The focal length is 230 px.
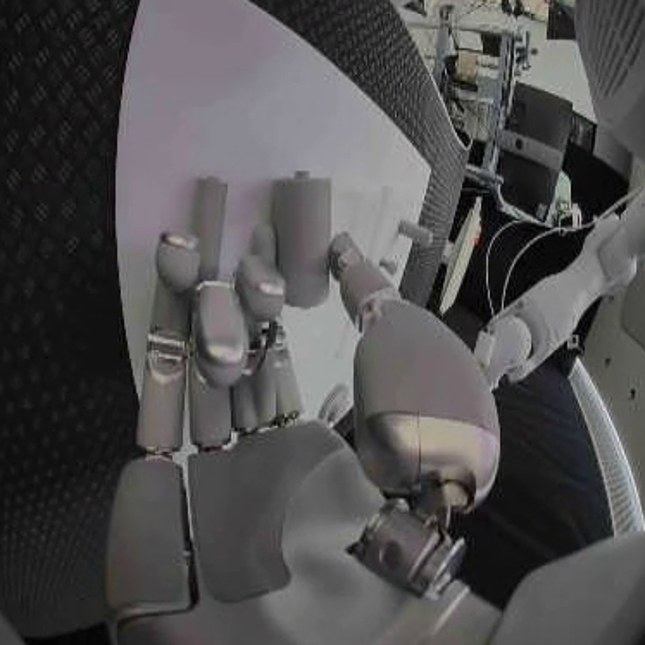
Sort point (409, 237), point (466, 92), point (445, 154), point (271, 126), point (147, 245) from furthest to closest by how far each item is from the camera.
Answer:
point (466, 92) → point (445, 154) → point (409, 237) → point (271, 126) → point (147, 245)

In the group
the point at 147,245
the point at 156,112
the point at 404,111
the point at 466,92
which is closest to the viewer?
the point at 156,112

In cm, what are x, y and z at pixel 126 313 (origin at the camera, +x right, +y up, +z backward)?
(-9.6, 0.1, -8.9)

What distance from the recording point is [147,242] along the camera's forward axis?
8.5cm

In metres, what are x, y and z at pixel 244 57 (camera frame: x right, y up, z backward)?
(-0.038, 0.105, -0.079)

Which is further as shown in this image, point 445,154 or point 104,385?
point 445,154

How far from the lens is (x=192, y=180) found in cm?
9.0

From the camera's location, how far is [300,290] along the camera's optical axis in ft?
0.46

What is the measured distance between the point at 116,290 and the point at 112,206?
34mm

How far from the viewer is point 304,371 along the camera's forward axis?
0.25 meters

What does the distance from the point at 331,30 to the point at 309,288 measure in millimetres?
146

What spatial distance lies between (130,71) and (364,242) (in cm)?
22.3

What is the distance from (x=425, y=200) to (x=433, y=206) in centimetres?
7.0

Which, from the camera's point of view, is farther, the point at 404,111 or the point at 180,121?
the point at 404,111

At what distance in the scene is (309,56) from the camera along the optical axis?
10.4cm

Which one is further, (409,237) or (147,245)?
(409,237)

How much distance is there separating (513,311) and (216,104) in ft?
1.69

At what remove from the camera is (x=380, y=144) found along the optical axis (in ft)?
0.64

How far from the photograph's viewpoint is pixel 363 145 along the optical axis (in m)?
0.17

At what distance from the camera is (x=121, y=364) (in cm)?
9.9

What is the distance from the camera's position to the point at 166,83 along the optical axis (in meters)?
0.06

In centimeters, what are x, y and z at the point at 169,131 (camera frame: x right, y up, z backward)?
(-6.6, 6.6, -7.2)

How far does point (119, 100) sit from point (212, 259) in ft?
0.24
